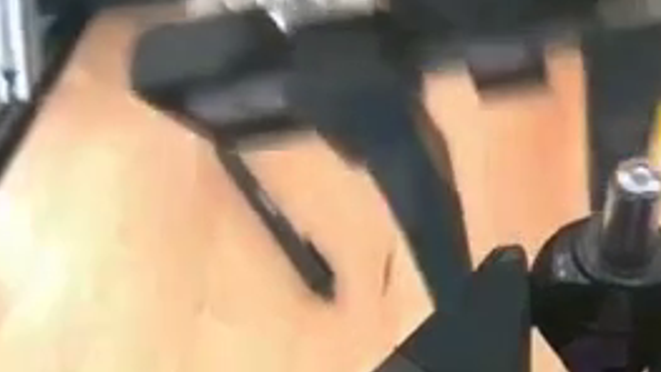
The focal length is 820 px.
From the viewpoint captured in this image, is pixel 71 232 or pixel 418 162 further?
pixel 71 232

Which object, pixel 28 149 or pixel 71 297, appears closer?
pixel 71 297

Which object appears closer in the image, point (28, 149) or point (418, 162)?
point (418, 162)

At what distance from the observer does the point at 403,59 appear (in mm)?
195

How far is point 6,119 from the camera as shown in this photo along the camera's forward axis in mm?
557

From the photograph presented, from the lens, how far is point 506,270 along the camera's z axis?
9.6 cm

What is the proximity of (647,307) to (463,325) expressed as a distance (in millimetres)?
25

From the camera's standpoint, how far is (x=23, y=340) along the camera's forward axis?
416 millimetres

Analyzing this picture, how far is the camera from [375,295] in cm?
38.2

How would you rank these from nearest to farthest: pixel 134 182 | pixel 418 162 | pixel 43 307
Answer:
pixel 418 162 < pixel 43 307 < pixel 134 182

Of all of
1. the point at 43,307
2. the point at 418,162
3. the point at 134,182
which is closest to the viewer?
the point at 418,162

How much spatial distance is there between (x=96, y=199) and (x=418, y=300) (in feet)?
0.653

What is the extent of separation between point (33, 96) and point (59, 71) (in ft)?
0.096

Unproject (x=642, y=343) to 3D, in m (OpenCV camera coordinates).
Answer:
(0.037, 0.019, 0.093)

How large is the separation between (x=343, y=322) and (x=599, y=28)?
224mm

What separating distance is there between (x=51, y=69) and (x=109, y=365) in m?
0.272

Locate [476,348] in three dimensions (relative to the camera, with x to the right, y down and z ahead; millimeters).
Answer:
(14, 15, 76)

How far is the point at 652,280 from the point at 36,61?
0.550 meters

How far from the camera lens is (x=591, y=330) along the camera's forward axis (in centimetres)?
9.4

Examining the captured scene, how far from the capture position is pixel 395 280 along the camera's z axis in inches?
15.19

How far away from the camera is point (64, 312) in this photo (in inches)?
16.63

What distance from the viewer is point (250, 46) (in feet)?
0.694

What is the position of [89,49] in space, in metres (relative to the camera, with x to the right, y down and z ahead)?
(-0.158, -0.094, 0.607)
